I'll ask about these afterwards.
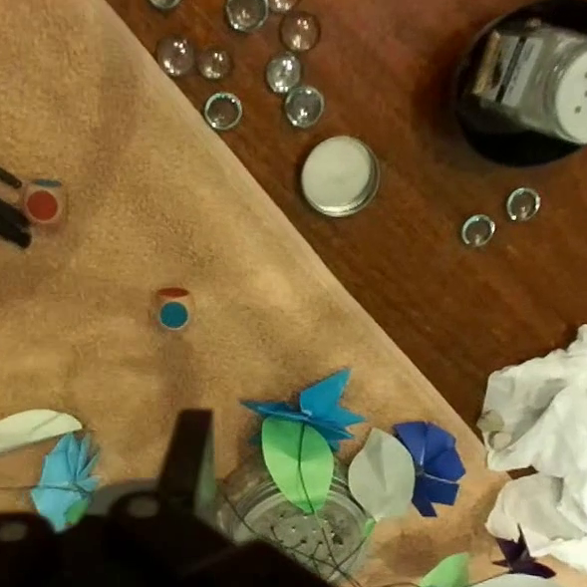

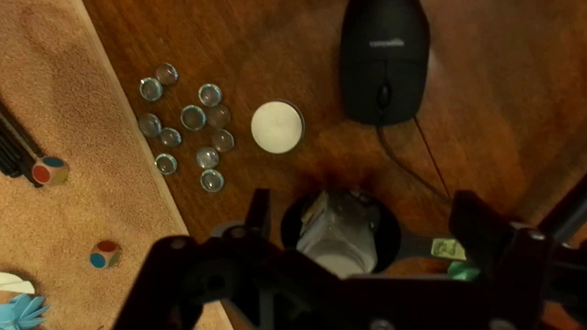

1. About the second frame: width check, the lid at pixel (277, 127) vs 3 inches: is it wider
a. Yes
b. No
b
